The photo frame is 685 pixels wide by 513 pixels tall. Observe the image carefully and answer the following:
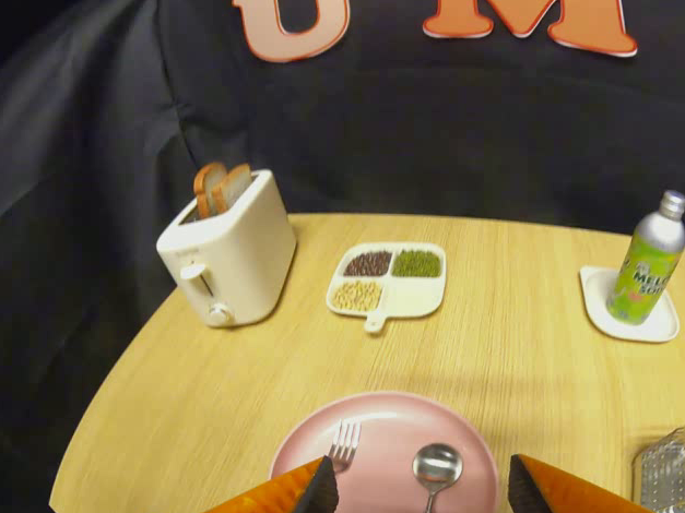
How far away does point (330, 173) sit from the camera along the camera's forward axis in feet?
2.610

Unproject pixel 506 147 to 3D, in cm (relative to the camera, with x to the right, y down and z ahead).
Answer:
(28.0, -24.0, 57.8)

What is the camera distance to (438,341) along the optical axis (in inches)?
15.71

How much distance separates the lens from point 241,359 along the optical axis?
441mm

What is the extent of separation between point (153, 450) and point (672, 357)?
0.659m

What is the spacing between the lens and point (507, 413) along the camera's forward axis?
0.293 m

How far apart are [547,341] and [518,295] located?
9.6 centimetres

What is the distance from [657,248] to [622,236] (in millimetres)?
312

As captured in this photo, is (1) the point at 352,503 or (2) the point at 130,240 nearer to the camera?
(1) the point at 352,503

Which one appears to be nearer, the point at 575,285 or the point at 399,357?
the point at 399,357

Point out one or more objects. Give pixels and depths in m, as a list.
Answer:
- worktop (523, 348): 0.359 m
- pink plate (381, 425): 0.307 m
- toaster (228, 245): 0.417 m
- white coaster (660, 327): 0.315 m
- bottle (647, 259): 0.284 m

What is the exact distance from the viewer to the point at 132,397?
417 millimetres

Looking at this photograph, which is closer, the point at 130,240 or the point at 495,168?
the point at 495,168

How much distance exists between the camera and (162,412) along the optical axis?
1.270 feet

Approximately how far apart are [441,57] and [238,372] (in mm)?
642

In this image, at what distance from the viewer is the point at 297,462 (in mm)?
286

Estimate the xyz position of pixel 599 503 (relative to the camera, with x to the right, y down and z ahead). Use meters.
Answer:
(0.076, 0.086, 0.063)

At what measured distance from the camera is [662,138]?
40.5 cm
